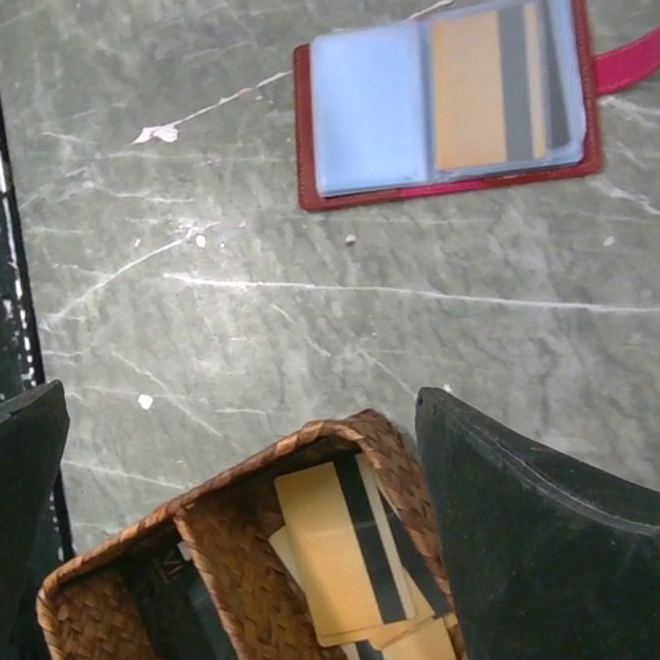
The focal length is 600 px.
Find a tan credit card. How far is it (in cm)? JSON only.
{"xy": [490, 120], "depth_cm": 31.3}
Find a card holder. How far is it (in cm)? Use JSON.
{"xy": [575, 158], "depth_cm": 29.9}
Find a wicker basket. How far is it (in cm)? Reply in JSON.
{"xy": [222, 516], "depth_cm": 30.7}
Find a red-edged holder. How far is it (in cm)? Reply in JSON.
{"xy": [619, 68], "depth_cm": 29.9}
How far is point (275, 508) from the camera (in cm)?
33.5
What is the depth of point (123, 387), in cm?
38.4
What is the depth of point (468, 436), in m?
0.11
